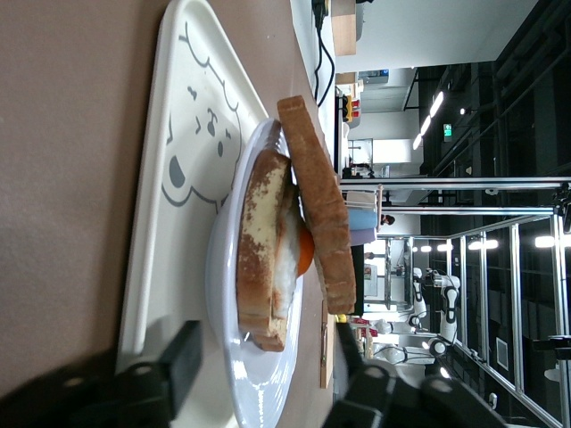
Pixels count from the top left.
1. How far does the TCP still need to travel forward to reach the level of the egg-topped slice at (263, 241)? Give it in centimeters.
roughly 1.5cm
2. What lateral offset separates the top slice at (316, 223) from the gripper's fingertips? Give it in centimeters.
right: 2.5cm
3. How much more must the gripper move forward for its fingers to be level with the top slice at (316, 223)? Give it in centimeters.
roughly 1.8cm
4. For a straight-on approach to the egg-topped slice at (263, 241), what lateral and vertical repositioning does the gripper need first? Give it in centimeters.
left: 0.2cm and up: 4.9cm
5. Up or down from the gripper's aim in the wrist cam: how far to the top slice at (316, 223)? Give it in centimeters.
up: 5.8cm
